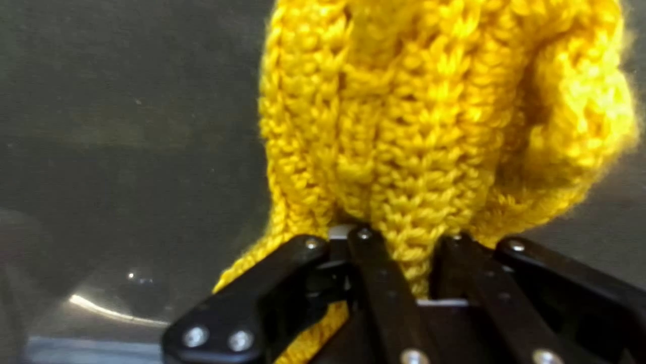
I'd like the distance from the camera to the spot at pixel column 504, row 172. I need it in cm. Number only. 12.5
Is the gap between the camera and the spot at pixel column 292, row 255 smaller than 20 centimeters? Yep.
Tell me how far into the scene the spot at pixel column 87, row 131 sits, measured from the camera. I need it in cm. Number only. 15.8
